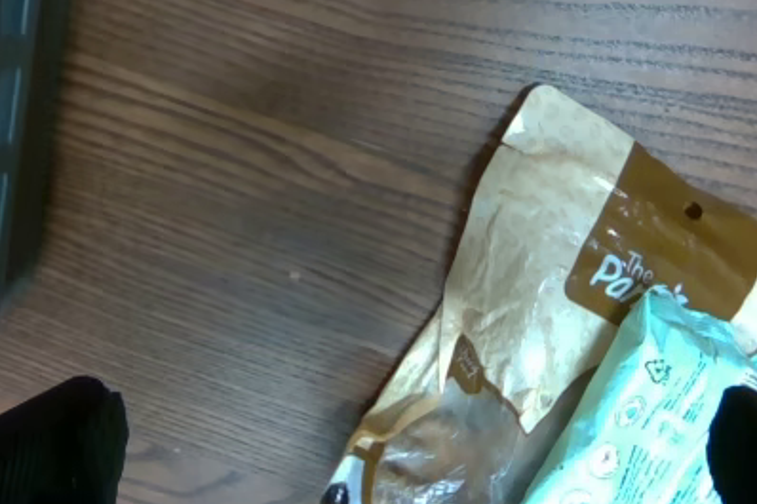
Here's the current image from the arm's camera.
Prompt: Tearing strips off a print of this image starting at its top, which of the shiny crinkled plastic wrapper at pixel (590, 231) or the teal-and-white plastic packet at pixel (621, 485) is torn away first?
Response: The shiny crinkled plastic wrapper

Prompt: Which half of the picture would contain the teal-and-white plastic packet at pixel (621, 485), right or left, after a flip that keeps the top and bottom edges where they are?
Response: Left

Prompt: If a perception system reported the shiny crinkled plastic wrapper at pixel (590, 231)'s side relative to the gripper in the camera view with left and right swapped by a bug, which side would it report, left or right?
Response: Left

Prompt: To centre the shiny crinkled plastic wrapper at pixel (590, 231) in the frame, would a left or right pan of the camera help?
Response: Right

